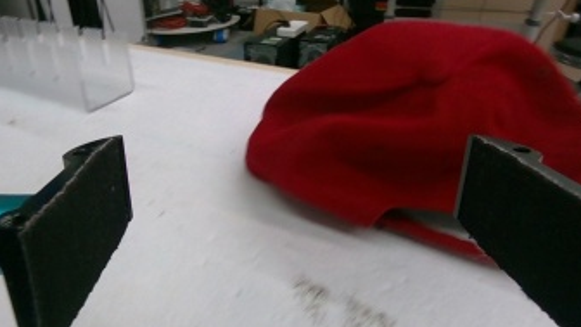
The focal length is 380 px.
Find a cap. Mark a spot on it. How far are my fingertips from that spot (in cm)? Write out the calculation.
Where the fingertips would meet: pixel (281, 159), depth ≈ 11.2 cm
Cap: pixel (421, 116), depth ≈ 19.6 cm
Forward = object depth - fingertip depth = 19.6 - 11.2 = 8.4 cm
Right of the fingertips ≈ 8.0 cm
Down from the fingertips ≈ -1.8 cm
Straight-line distance = √(forward² + right² + down²) = √(8.4² + 8.0² + (-1.8)²) = 11.7 cm
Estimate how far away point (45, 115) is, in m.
0.380
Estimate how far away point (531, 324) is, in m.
0.172
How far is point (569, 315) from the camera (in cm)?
6.6
